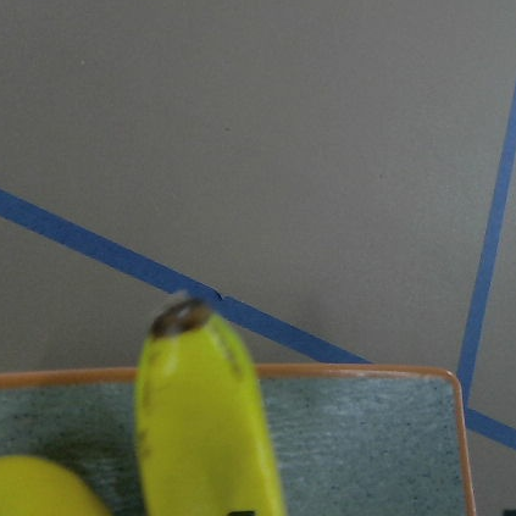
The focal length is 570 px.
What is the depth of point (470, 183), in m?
0.343
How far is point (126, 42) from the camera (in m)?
0.271
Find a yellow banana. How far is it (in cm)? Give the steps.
Pixel: (205, 451)
Opposite edges: (135, 427), (261, 401)
Apparent size = √((261 − 135)² + (427 − 401)²) = 129 px
Actual size ≈ 3.7 cm
Distance from the camera = focal length × actual size / apparent size = 570 × 3.7 / 129 = 16.3 cm
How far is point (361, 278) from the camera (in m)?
0.287
